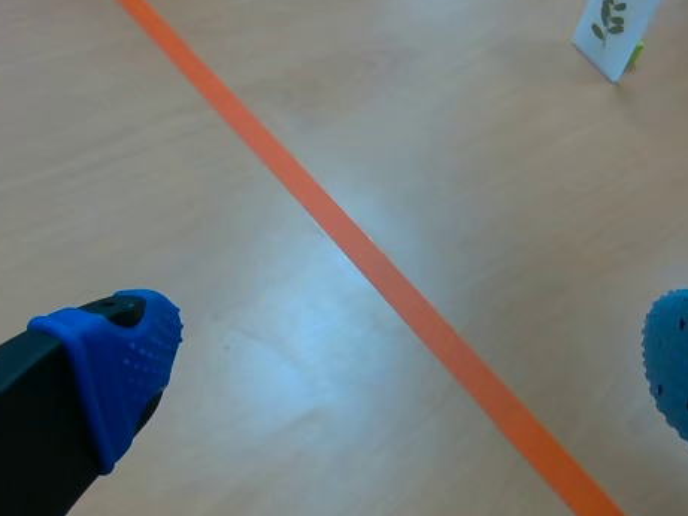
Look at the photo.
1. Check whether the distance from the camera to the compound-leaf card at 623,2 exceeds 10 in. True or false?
True.
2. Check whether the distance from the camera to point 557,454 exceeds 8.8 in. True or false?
True.
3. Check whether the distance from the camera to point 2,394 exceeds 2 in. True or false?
True.
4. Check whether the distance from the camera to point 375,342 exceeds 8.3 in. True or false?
True.
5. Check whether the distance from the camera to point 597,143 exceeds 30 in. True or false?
False.
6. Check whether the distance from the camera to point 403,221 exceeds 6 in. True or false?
True.
